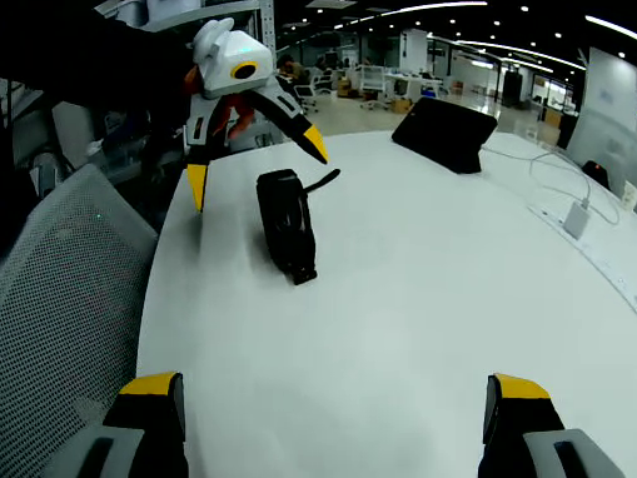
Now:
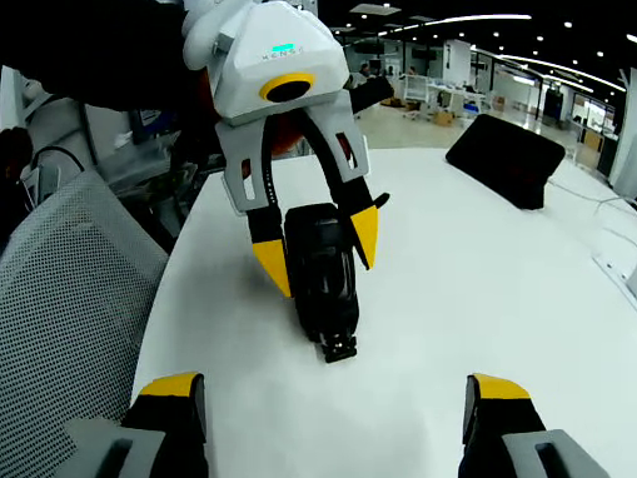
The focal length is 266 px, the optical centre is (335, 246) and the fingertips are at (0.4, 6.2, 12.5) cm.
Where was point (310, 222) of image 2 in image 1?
[275, 178]
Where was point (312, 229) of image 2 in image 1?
[276, 183]
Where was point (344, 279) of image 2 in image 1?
[302, 218]
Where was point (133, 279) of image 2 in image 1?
[129, 258]
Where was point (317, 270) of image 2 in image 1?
[282, 211]
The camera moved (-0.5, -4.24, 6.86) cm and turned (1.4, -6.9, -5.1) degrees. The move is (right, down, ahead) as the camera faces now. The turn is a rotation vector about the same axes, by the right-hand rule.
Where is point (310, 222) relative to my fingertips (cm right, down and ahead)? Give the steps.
In image 1: (275, 178)
Lens distortion: small
With the camera's turn undone = (275, 178) rotated by (-1.4, 6.9, 5.1) degrees = (314, 183)
Parallax in y = 183 - 222 = -39 px
Pixels from centre = 183 - 246 = -63 px
Depth = (focal length * move down - pixels from centre * move ahead) / parallax = (266 * (-4.24) - (-63) * 6.86) / (-39) = (-1127.84 - (-432.18)) / (-39) = -695.66 / (-39) = 17.8 cm
Right of the camera = (x - centre x) * depth / focal length = (310 - 335) * 17.8 / 266 = -1.7 cm
Down from the camera = (y - centre y) * depth / focal length = (222 - 246) * 17.8 / 266 = -1.6 cm
Offset = (right, down, depth) - fingertips = (-1.7, -1.6, 17.8) - (0.4, 6.2, 12.5) = (-2.1, -7.8, 5.3) cm
Between the fingers? no
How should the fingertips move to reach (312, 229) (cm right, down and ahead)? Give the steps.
In image 1: (276, 183)
Lens distortion: small
With the camera's turn undone = (276, 183) rotated by (-1.4, 6.9, 5.1) degrees = (314, 187)
Parallax in y = 187 - 229 = -42 px
Pixels from centre = 187 - 246 = -59 px
Depth = (focal length * move down - pixels from centre * move ahead) / parallax = (266 * (-4.24) - (-59) * 6.86) / (-42) = (-1127.84 - (-404.74)) / (-42) = -723.1 / (-42) = 17.2 cm
Right of the camera = (x - centre x) * depth / focal length = (312 - 335) * 17.2 / 266 = -1.5 cm
Down from the camera = (y - centre y) * depth / focal length = (229 - 246) * 17.2 / 266 = -1.1 cm
Offset = (right, down, depth) - fingertips = (-1.5, -1.1, 17.2) - (0.4, 6.2, 12.5) = (-1.9, -7.3, 4.7) cm
Between the fingers? no
